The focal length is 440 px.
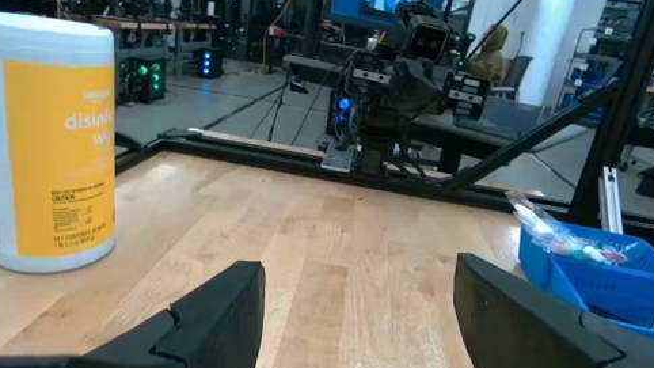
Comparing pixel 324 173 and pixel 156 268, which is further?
pixel 324 173

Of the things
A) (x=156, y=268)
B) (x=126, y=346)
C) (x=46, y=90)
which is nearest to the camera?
(x=126, y=346)

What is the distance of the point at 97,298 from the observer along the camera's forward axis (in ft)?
1.207

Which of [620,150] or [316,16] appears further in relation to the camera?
[316,16]

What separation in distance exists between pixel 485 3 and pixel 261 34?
8.173 ft

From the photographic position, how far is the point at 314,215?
23.99 inches

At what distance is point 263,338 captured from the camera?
352 millimetres

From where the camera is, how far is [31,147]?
34.4cm

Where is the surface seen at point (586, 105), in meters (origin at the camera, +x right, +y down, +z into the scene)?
(0.406, -0.123, 0.693)

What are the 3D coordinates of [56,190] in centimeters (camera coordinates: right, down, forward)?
(-23.1, 0.6, 36.7)

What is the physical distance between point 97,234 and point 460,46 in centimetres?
49.6

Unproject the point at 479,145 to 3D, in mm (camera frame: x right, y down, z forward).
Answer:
(370, -92, 1076)

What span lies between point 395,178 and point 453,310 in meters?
0.359

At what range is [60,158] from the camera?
0.357m

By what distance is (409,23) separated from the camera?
596 millimetres

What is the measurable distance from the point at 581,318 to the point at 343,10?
119.5cm

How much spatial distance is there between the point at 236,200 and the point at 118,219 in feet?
0.526

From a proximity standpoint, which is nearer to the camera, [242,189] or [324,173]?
[242,189]

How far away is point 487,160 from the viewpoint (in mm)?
765

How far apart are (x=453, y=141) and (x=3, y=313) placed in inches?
39.93

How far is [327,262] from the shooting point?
48.9 centimetres

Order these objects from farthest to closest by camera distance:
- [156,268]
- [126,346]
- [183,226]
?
[183,226]
[156,268]
[126,346]

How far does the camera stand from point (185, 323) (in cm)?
6.8
